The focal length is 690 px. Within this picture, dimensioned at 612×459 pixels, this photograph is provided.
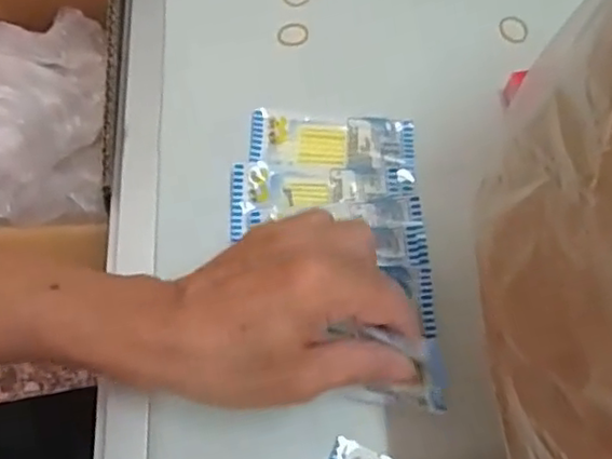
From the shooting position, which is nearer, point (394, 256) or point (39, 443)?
point (394, 256)

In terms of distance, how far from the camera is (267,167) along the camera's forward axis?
43.9 cm

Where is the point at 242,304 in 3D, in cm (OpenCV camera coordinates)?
(-3.0, 3.3, 30.8)

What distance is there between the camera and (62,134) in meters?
0.666

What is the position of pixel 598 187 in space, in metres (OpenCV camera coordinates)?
(0.086, -0.013, 0.216)

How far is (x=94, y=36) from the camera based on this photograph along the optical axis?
701 mm

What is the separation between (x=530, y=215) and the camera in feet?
0.850

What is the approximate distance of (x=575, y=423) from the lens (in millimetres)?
237

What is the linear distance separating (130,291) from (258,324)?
2.66 inches

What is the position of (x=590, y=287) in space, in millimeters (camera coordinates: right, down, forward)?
(90, 19, 230)

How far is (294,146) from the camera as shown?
44.8cm

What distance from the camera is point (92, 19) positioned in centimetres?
70.4

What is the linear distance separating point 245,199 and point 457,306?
0.493 feet

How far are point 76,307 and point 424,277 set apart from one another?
200 millimetres

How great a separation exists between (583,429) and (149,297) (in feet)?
0.622

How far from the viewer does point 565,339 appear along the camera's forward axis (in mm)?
244

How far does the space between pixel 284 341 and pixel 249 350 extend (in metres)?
0.016

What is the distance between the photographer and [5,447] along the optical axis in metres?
0.690

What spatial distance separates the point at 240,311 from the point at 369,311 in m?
0.060
